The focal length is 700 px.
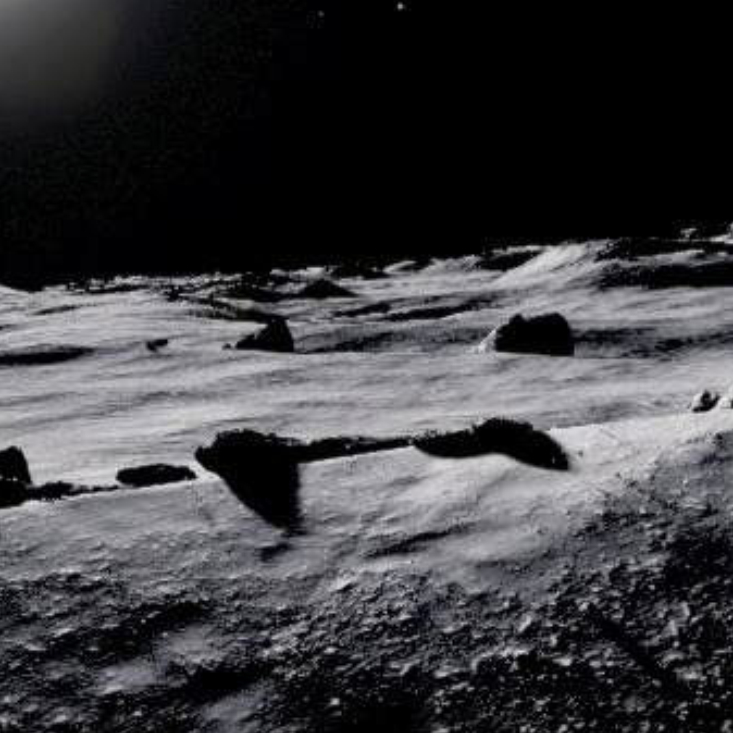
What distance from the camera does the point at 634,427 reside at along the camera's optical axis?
8.64 meters

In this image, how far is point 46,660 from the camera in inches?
193

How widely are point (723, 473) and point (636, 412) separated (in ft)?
167

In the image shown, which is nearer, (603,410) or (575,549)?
(575,549)

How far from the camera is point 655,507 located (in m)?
6.35

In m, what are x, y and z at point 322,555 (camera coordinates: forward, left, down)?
(6.53, 0.42, 1.82)

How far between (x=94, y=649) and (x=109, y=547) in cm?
181

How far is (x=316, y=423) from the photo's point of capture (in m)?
56.6

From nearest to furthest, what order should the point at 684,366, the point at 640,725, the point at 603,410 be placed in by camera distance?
the point at 640,725
the point at 603,410
the point at 684,366

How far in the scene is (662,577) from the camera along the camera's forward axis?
5.34 m

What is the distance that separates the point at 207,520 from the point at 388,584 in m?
2.52

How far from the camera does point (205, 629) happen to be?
5.31 meters

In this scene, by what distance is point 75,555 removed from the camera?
657 centimetres

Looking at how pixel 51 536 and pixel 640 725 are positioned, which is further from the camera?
pixel 51 536

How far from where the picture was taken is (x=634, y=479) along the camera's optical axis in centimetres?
692

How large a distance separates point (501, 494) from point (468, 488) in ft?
1.64

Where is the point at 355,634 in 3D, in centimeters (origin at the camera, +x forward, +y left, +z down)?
(501, 8, 199)

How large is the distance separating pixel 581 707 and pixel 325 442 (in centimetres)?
631

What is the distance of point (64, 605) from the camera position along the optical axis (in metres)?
5.66

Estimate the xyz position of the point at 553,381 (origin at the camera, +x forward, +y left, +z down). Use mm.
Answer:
(73450, -18976, 1816)

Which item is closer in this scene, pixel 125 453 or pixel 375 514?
pixel 375 514

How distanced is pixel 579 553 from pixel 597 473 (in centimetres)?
173

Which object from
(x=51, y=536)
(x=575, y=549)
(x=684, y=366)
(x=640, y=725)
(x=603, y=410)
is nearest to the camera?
(x=640, y=725)
